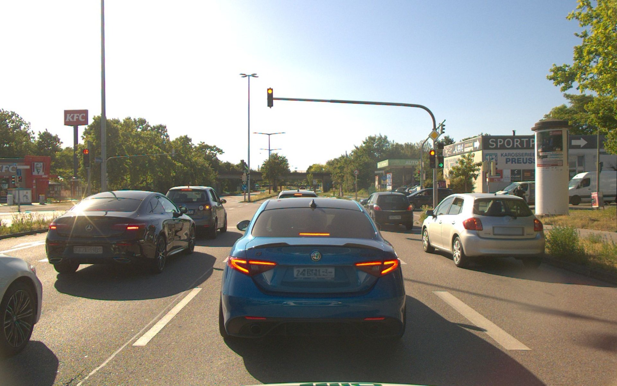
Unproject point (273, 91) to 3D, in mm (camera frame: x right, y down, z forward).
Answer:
(-1888, -4413, 24404)

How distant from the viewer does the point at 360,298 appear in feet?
14.7

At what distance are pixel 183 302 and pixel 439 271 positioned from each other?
17.1 feet

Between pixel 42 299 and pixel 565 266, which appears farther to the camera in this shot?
pixel 565 266

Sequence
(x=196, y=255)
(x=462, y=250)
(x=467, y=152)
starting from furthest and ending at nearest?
(x=467, y=152) > (x=196, y=255) > (x=462, y=250)

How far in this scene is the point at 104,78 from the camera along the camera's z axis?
2552 cm

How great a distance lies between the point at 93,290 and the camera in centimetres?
789

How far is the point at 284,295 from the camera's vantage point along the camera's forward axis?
14.9ft

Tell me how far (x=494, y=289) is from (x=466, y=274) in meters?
1.62

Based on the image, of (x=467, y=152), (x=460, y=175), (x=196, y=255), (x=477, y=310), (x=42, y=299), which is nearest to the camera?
(x=42, y=299)

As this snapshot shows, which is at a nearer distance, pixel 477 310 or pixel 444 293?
pixel 477 310

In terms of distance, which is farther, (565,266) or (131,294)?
(565,266)

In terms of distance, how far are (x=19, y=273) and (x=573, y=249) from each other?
10249 mm

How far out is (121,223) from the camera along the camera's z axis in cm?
846

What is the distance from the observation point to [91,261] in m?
8.39

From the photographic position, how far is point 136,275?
9168 mm

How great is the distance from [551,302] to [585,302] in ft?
1.46

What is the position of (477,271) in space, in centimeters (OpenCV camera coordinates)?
(324, 153, 1027)

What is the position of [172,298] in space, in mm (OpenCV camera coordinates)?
(-1966, 1443, 7248)

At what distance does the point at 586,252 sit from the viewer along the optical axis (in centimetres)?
1055

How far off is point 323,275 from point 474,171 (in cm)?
5658

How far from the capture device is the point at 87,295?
24.8 ft

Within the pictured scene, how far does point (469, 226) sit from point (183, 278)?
565cm
